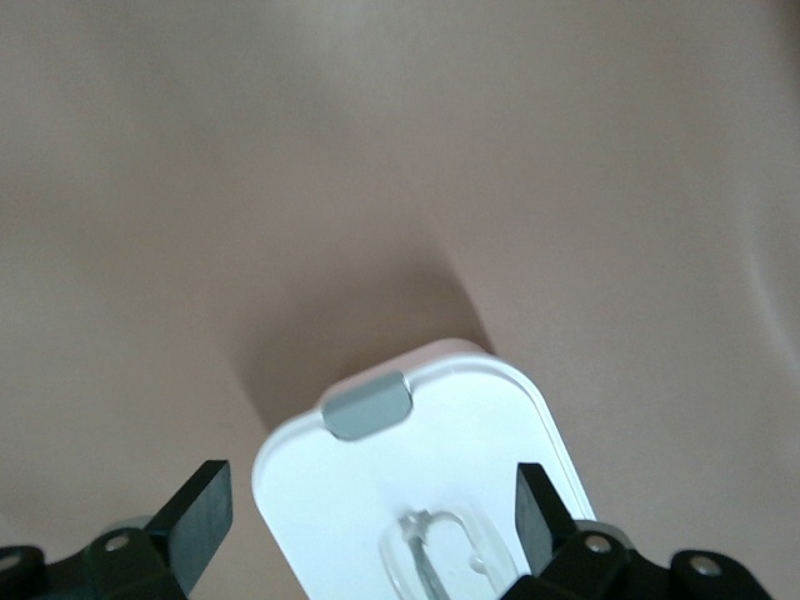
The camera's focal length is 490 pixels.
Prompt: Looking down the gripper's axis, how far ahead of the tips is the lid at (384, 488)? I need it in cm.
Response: approximately 19.5 cm

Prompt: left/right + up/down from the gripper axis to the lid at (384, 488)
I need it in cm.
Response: left 0.5 cm, then down 9.4 cm

